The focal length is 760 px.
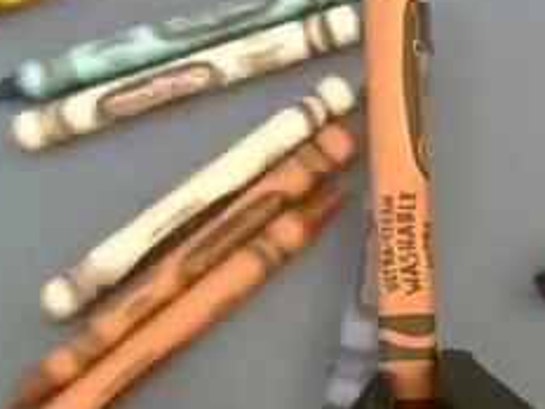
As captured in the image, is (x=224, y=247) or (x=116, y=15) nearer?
(x=224, y=247)

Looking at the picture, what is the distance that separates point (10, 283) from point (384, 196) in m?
0.10

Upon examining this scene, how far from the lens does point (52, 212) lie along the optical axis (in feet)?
0.56

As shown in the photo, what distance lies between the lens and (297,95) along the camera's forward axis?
0.564 ft

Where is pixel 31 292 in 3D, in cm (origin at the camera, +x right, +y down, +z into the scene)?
(-5.2, 1.9, 16.6)

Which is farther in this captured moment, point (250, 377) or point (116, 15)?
point (116, 15)

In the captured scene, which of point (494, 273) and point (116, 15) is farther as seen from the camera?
point (116, 15)

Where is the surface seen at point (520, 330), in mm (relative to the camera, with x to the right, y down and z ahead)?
(51, 26, 153)

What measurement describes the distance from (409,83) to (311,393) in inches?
2.94

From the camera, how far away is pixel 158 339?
0.506 feet

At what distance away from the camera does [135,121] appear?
0.17 m

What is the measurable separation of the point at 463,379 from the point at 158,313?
0.08 meters

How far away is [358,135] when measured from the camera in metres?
0.17

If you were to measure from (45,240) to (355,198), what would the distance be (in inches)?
2.69

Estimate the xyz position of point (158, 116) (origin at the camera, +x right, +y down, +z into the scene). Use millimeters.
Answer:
(-25, -19, 174)

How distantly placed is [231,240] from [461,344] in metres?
0.05

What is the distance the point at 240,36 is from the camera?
17.5cm

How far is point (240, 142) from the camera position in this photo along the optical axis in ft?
0.56

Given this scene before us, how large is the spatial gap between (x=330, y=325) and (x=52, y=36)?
0.305 ft

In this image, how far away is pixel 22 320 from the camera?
0.17 m

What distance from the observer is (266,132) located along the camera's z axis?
0.539 ft
